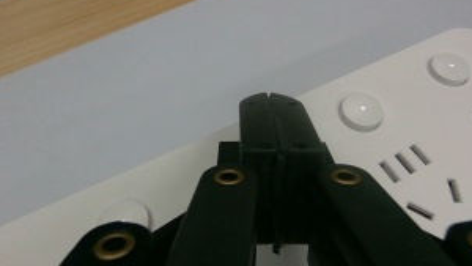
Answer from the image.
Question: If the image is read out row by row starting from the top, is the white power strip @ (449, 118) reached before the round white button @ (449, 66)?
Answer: No

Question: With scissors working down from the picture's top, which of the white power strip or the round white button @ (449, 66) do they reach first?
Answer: The round white button

